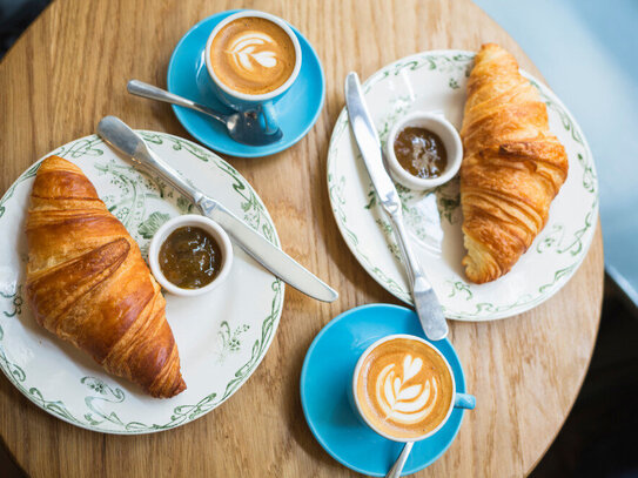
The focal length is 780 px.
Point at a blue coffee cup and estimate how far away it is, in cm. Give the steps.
Position in the image: (254, 99)
Opposite edges: (248, 11), (266, 132)
Apparent size = sqrt((266 - 248)**2 + (132 - 11)**2) = 122 px
Real size ~ 9.3 cm
Distance from the camera = focal length * real size / apparent size = 780 * 9.3 / 122 = 59.5 cm
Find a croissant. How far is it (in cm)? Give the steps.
Position in the image: (95, 281)
Opposite edges: (37, 175), (161, 396)
Apparent size = sqrt((161 - 37)**2 + (396 - 175)**2) = 253 px
Real size ~ 17.5 cm
Distance from the camera = focal length * real size / apparent size = 780 * 17.5 / 253 = 54.0 cm
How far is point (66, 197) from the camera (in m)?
0.542
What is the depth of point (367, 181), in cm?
62.9
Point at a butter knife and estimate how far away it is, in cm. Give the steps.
Position in the image: (393, 210)
Opposite edges: (348, 74), (440, 340)
Apparent size = sqrt((440 - 348)**2 + (340 - 74)**2) = 281 px
Real size ~ 22.3 cm
Distance from the camera = focal length * real size / apparent size = 780 * 22.3 / 281 = 61.9 cm
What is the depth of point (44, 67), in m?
0.605
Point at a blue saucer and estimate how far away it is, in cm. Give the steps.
Position in the image: (201, 92)
Opposite edges: (168, 75), (319, 114)
Apparent size = sqrt((319 - 168)**2 + (114 - 75)**2) = 156 px
Real size ~ 12.4 cm
Distance from the camera = focal length * real size / apparent size = 780 * 12.4 / 156 = 62.0 cm
